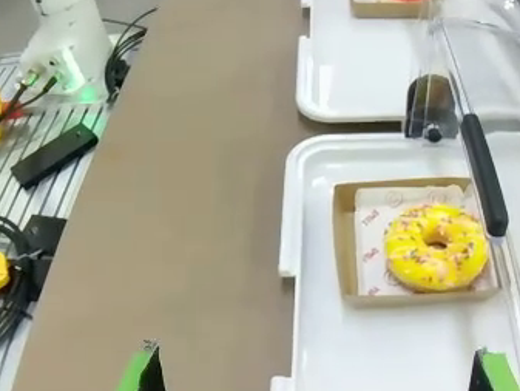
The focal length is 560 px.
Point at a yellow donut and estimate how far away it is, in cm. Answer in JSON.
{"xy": [434, 243], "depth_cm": 49.9}
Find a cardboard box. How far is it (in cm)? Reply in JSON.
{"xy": [344, 193], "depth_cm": 53.7}
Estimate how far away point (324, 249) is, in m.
0.518
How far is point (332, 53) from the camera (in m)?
0.741
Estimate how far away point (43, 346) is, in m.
0.481
